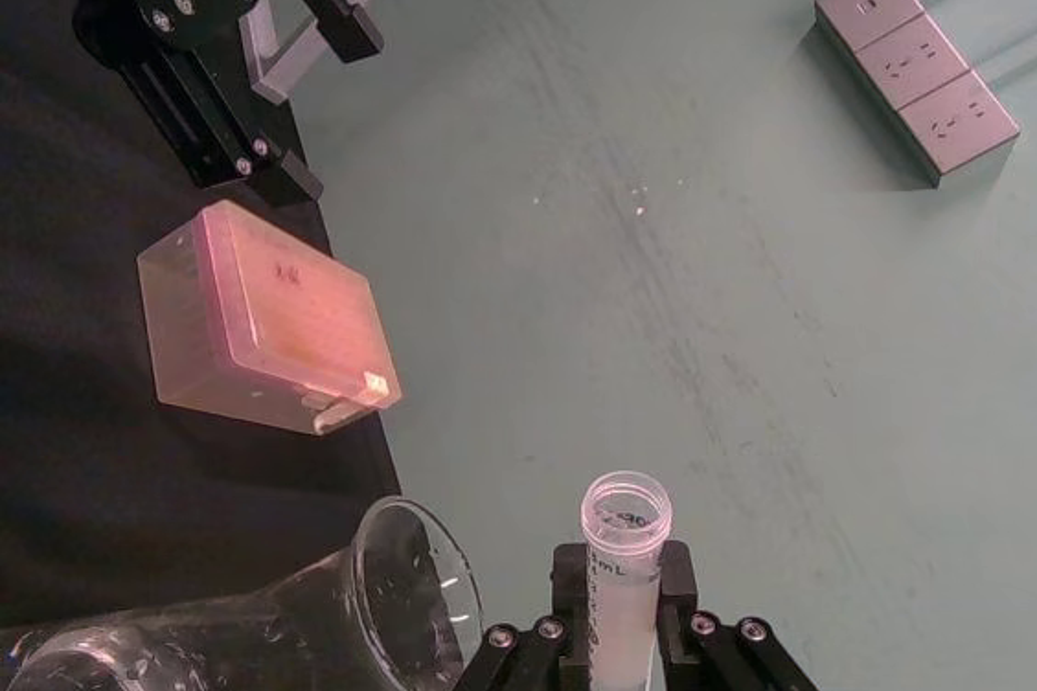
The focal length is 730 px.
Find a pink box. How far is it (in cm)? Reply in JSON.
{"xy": [263, 328], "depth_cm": 31.6}
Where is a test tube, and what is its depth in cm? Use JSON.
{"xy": [627, 509], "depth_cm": 15.0}
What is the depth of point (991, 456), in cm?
66.7
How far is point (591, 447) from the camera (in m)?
0.796
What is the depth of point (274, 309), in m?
0.331
